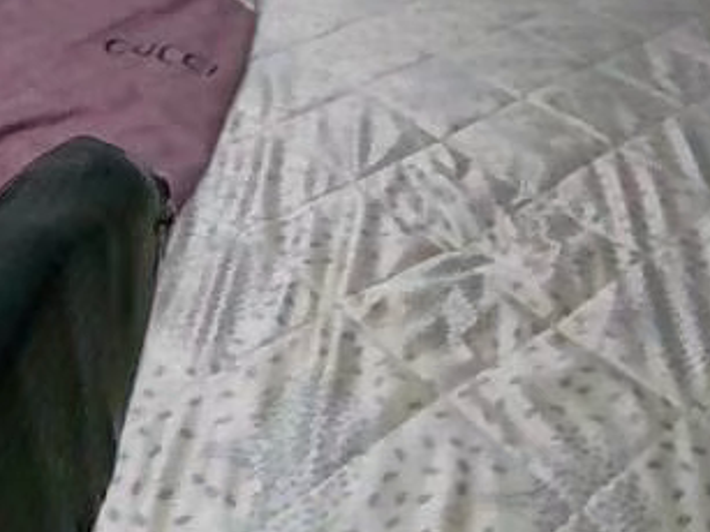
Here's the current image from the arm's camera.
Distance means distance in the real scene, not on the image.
Q: Checking: how far is the spot at 433,500 from the spot at 260,276?
A: Roughly 19.5 cm.
Q: Checking: how far is the spot at 45,21 from the spot at 574,315?
A: Roughly 52.2 cm.
Q: Checking: how far is the spot at 496,84 from the spot at 509,42?
A: Roughly 7.7 cm.
Q: Is the spot at 260,276 set back farther from the camera than the spot at 496,84? Yes or no?
A: No.
Q: Say whether the spot at 433,500 sits closer to the lens than the spot at 574,315 does. Yes or no?
A: Yes.
